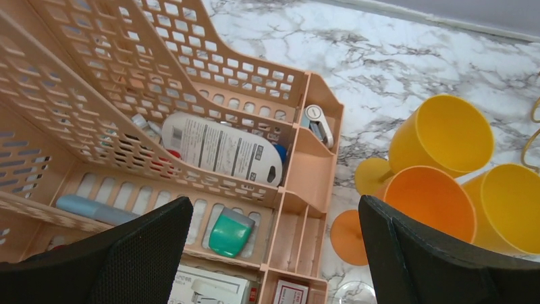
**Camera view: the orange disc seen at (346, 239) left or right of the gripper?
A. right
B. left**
A.

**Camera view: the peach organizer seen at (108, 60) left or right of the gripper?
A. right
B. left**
B.

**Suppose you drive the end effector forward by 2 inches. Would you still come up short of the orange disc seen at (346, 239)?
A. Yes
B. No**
A.

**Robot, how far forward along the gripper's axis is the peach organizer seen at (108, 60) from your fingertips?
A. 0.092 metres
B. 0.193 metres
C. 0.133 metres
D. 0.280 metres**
B.

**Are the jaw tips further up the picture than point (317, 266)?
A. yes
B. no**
A.

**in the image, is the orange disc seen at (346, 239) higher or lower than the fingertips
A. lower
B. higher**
A.

